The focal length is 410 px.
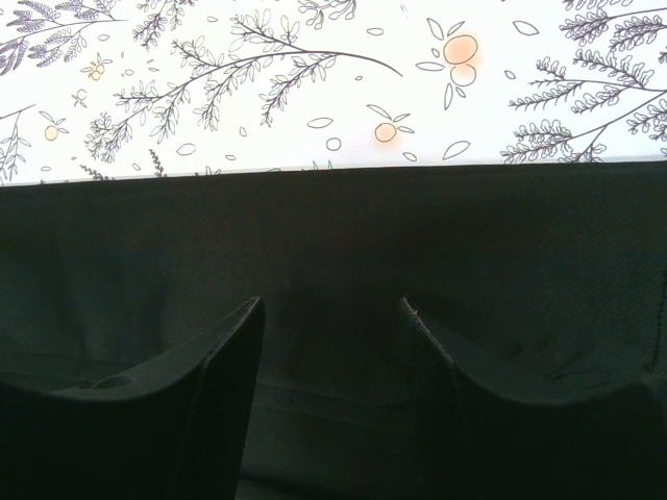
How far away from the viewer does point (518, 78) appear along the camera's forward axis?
0.154m

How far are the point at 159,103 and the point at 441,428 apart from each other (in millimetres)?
187

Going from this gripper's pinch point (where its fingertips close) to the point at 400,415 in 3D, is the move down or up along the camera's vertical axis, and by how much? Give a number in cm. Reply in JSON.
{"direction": "down", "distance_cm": 4.6}

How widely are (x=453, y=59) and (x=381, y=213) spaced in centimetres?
6.6

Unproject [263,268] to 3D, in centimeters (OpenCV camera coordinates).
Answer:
(-3.1, 0.6, 17.8)

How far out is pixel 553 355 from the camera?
0.153 meters

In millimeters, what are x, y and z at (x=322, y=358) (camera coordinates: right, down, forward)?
(-5, 44, 173)

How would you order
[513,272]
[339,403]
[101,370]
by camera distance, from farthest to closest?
[101,370], [339,403], [513,272]

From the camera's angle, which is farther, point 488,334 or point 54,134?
point 54,134

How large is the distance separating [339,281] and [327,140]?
0.199 feet

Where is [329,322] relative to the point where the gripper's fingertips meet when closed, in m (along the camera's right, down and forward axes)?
(0.000, 0.009, 0.023)

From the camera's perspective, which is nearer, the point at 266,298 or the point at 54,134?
the point at 266,298

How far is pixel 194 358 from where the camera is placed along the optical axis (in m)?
0.091

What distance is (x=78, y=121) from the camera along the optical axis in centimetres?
20.9

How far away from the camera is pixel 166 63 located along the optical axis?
19.4 cm

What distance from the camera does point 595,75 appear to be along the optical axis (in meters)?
0.148

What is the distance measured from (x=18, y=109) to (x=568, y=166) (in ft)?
0.884

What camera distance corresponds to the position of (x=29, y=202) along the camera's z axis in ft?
0.684

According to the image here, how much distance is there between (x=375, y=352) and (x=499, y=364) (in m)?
0.083

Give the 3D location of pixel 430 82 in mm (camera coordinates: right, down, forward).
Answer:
(39, -69, 163)

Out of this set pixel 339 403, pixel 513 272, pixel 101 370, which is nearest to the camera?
pixel 513 272

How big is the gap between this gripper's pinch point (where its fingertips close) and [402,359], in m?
0.033

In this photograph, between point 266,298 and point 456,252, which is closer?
point 456,252

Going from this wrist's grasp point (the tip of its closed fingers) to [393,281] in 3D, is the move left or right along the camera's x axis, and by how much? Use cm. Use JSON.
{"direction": "right", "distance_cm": 2.5}

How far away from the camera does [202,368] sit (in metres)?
0.085

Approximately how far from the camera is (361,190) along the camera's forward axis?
0.168 meters

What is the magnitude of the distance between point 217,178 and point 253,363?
0.088 metres
